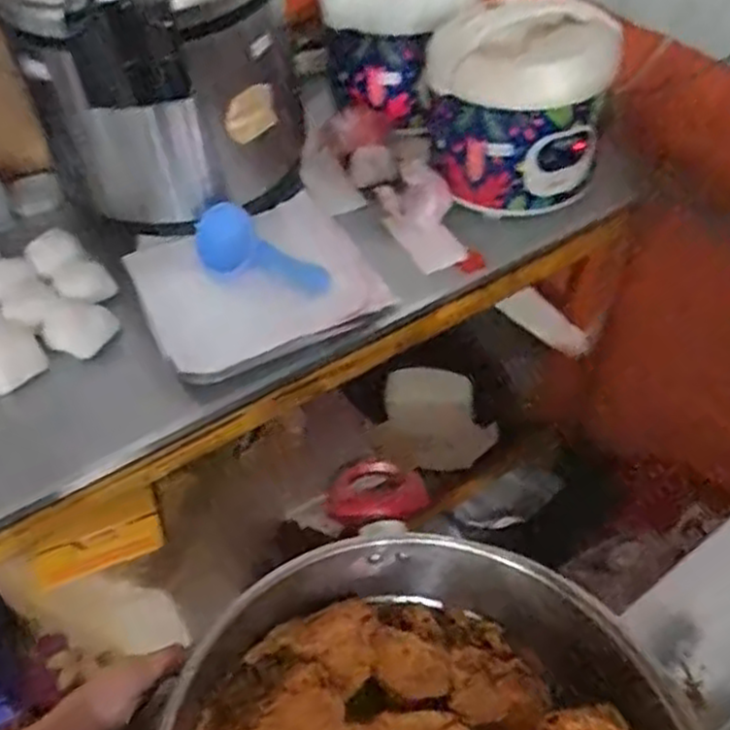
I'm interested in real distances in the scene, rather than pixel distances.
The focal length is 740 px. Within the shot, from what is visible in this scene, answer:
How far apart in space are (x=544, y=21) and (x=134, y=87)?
544mm

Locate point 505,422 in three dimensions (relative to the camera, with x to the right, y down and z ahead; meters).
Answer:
(0.300, 0.124, 1.591)

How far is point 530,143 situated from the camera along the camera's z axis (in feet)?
3.242

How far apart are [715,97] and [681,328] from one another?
1.574 feet

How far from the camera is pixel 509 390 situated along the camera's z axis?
62.46 inches

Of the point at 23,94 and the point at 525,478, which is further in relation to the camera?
the point at 525,478

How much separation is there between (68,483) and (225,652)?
379 millimetres

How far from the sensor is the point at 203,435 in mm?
904

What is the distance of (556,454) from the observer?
5.129 ft

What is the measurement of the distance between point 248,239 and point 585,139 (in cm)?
47.2

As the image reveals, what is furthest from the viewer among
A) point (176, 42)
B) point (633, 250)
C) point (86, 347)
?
point (633, 250)

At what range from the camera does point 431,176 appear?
1091mm

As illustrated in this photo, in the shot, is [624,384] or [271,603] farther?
[624,384]

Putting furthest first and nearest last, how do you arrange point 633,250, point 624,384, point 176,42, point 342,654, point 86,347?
point 624,384
point 633,250
point 86,347
point 176,42
point 342,654

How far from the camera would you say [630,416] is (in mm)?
1500

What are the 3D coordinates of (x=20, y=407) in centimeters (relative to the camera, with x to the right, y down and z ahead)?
(-43.1, 5.3, 93.3)

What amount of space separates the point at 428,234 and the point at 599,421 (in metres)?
0.644

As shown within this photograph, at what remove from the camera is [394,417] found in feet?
5.291

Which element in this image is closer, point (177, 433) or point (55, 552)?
point (177, 433)

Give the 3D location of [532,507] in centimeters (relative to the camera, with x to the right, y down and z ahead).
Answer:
(35.2, 29.9, 155.9)

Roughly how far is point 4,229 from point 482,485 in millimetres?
1024

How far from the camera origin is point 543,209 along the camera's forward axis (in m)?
1.086

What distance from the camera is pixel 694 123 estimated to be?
1174mm
